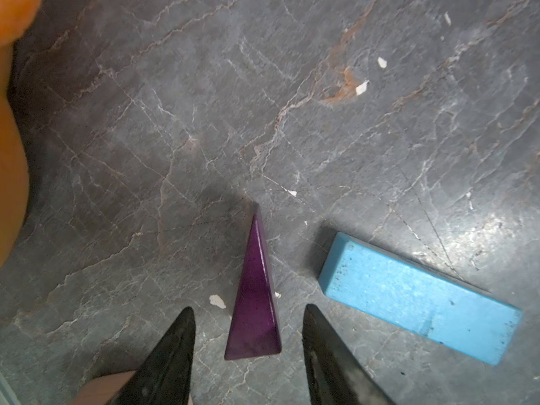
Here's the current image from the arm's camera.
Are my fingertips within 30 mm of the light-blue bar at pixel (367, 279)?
no
